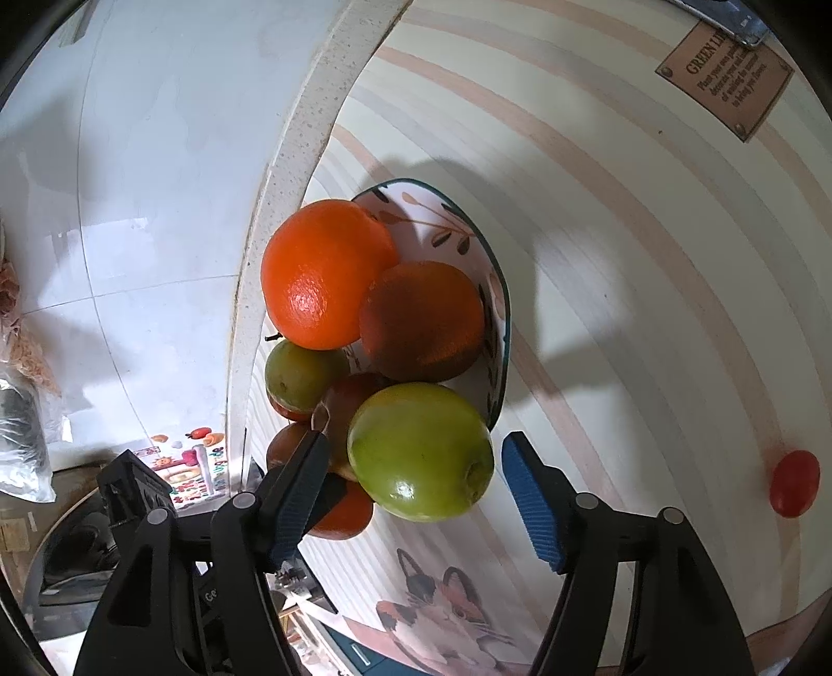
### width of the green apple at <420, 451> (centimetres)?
5.2

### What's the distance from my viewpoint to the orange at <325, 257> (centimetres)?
13.7

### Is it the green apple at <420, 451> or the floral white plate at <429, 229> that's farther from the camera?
floral white plate

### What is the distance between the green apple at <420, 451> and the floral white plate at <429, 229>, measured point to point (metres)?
0.111

